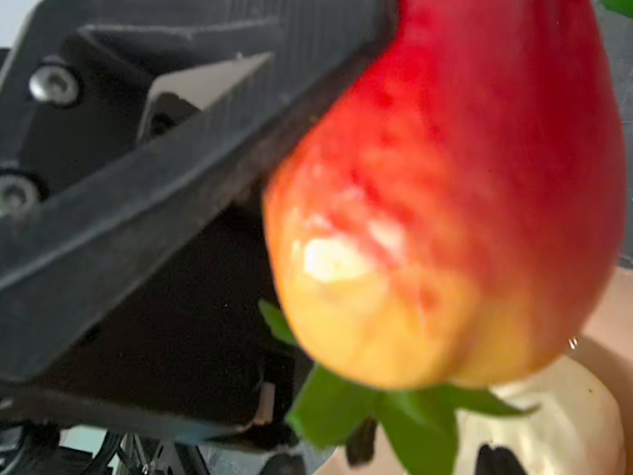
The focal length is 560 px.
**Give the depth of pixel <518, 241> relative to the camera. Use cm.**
6.6

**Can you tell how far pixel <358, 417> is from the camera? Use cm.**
8.6

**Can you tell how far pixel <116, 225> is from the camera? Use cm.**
8.0

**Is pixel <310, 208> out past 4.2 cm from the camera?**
yep

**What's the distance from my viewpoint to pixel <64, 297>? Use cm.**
8.7

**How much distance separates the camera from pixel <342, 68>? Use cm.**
6.9

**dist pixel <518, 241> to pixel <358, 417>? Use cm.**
3.6

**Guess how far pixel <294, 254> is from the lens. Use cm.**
7.5

